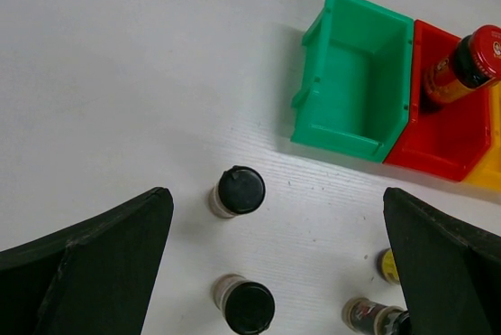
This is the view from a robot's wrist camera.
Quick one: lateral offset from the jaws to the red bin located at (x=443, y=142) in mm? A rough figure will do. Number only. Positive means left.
-223
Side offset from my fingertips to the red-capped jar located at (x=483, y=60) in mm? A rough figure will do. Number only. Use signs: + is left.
-215
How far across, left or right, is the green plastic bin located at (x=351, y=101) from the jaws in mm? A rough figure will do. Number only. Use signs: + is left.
-88
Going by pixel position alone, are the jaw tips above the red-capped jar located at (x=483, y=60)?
no
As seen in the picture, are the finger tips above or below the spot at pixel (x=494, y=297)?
above
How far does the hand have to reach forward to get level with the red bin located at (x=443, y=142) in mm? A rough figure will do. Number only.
246
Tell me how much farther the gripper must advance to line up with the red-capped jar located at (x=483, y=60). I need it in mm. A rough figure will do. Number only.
236
